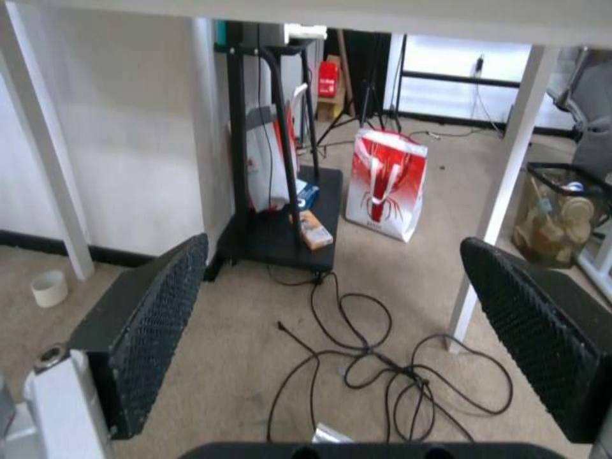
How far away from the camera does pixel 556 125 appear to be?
103.76 inches

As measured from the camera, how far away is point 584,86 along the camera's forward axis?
132.9 cm

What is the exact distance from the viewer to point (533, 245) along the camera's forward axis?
4.200 feet

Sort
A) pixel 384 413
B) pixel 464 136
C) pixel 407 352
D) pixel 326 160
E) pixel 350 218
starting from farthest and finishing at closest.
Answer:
1. pixel 464 136
2. pixel 326 160
3. pixel 350 218
4. pixel 407 352
5. pixel 384 413

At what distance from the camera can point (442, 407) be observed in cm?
77.3

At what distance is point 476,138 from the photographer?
2.493 m

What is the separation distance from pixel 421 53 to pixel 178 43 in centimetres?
228.4

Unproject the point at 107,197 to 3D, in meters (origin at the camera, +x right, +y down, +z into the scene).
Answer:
(-0.654, -0.083, 1.010)

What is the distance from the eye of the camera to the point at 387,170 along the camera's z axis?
1.250 m

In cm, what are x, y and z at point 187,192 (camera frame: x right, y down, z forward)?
(-36.9, -8.9, 96.1)

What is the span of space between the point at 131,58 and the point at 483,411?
114.4 cm

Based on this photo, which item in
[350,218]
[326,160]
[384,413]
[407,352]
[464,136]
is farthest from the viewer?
[464,136]

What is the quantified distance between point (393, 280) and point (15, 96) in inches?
47.11

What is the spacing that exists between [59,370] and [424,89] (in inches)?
114.81

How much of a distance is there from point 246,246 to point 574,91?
153.4 cm

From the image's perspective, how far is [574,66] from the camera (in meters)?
1.394

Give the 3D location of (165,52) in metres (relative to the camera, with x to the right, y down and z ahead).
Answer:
(-0.370, -0.351, 0.805)

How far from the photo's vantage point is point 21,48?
83.7cm

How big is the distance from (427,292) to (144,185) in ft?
3.269

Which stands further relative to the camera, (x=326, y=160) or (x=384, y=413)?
(x=326, y=160)

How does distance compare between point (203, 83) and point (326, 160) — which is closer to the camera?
point (203, 83)

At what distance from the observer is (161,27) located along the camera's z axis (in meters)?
0.782
